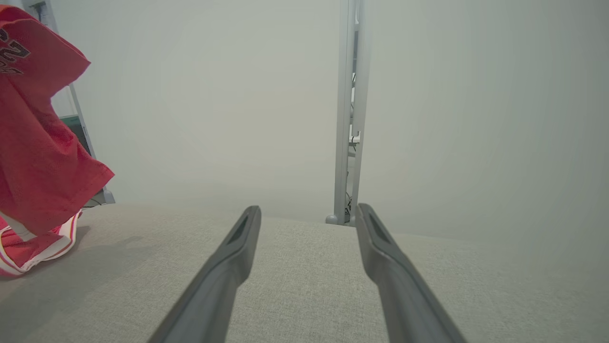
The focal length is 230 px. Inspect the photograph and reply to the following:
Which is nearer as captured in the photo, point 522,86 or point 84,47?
point 522,86

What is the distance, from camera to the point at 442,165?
0.585 meters

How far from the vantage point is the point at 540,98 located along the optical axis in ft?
1.564

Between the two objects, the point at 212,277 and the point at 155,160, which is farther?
the point at 155,160

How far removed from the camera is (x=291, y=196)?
733mm

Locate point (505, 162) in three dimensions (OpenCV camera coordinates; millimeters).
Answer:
(476, -66, 538)

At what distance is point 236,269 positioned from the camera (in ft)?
0.247

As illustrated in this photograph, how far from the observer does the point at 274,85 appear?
2.070 ft

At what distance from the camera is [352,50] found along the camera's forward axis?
22.01 inches

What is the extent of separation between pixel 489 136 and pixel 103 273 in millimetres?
770

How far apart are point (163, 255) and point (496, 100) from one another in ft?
2.346

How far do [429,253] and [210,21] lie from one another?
74.7cm

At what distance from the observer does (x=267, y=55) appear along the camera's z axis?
23.94 inches

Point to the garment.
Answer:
[38,143]

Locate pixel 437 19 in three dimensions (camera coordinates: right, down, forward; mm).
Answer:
(288, -366, 487)

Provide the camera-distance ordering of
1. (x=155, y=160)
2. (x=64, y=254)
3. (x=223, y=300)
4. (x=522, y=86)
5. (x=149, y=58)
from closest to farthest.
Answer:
(x=223, y=300) → (x=64, y=254) → (x=522, y=86) → (x=149, y=58) → (x=155, y=160)

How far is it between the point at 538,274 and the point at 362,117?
1.506ft

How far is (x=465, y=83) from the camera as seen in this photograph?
51.2 centimetres
